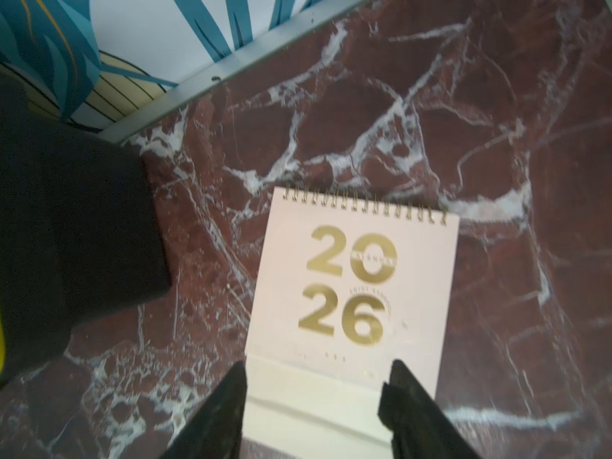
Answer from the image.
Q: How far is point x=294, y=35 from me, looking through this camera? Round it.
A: ~25 centimeters
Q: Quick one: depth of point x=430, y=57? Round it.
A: ~21 centimeters
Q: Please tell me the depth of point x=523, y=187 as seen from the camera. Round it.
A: ~19 centimeters
